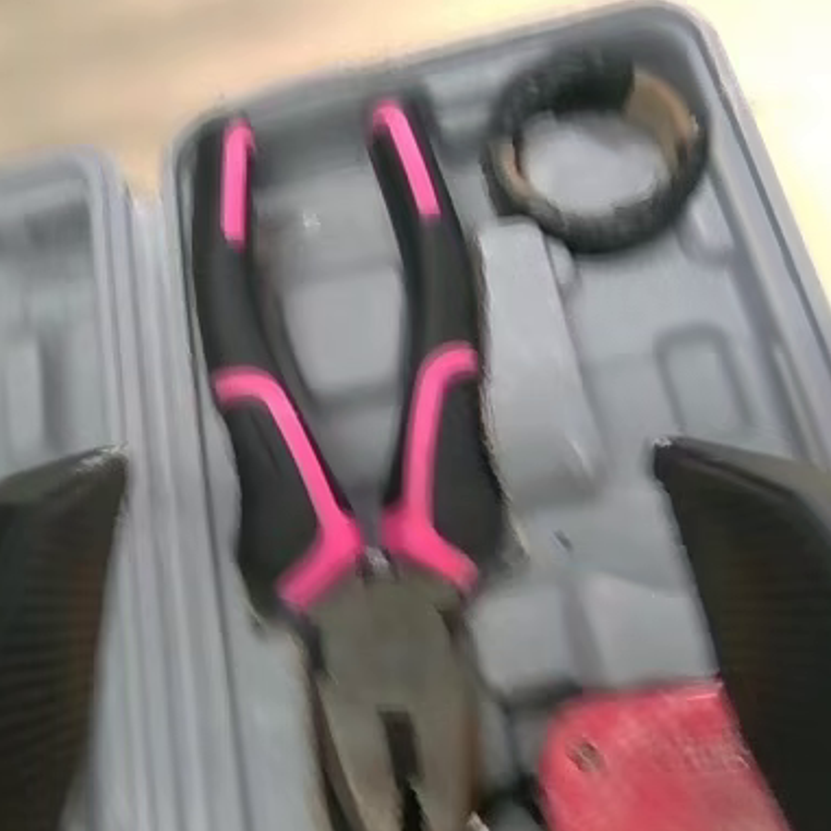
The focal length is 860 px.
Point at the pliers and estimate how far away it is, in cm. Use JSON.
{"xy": [374, 605], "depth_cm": 14.9}
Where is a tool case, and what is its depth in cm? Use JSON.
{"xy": [53, 350], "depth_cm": 19.0}
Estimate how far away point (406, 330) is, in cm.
17.0
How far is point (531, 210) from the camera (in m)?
0.174
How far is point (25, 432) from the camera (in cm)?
18.4
